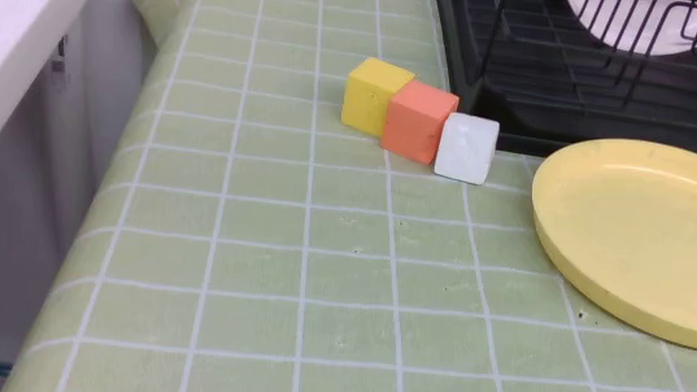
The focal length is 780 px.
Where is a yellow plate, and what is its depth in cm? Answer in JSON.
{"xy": [670, 238], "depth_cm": 49.1}
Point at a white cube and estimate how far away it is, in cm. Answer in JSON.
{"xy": [469, 136], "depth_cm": 47.7}
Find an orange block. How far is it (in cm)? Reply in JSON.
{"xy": [419, 110], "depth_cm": 48.2}
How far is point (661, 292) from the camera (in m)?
0.448
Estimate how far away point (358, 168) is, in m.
0.483
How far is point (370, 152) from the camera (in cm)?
49.9
